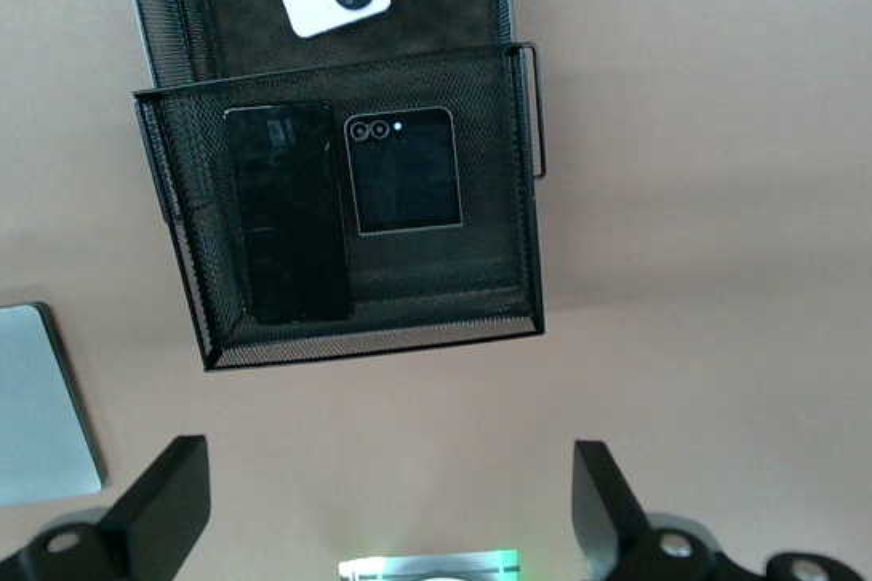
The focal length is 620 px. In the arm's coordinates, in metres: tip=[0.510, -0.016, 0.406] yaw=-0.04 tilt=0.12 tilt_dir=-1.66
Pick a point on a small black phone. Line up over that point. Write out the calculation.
Small black phone: at (282, 143)
Going straight down, the gripper lands at: (420, 214)
Error right in the picture ≈ -0.090 m
Error up in the picture ≈ 0.056 m
Picture right, in the arm's axes = (cos(yaw), sin(yaw)) = (cos(-0.04), sin(-0.04)) = (0.999, -0.040)
Picture up, in the arm's axes = (-sin(yaw), cos(yaw)) = (0.040, 0.999)
Move = error right × picture right + error up × picture up = -0.090 × (0.999, -0.040) + 0.056 × (0.040, 0.999) = (-0.088, 0.060) m
Goal = tip + move = (0.510, -0.016) + (-0.088, 0.060) = (0.422, 0.044) m
Length of the move = √((-0.088)² + 0.060²) = 0.107 m
Already lined up (within 0.02 m)? 0.107 ≥ 0.02, so no
